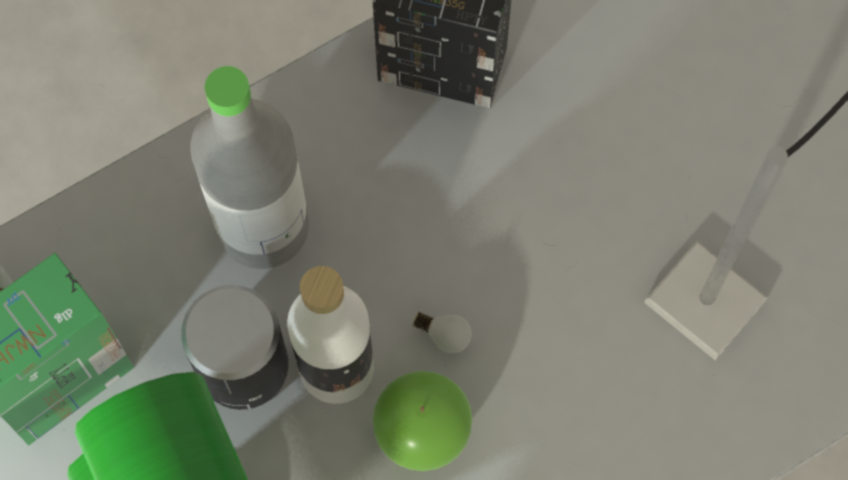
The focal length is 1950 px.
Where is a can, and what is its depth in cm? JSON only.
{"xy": [236, 346], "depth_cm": 146.2}
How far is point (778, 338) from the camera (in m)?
1.58
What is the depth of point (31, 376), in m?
1.42
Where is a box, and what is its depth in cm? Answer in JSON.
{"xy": [442, 46], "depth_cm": 153.9}
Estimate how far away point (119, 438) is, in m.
1.24
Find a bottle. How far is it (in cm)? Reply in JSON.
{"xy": [331, 337], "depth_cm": 140.6}
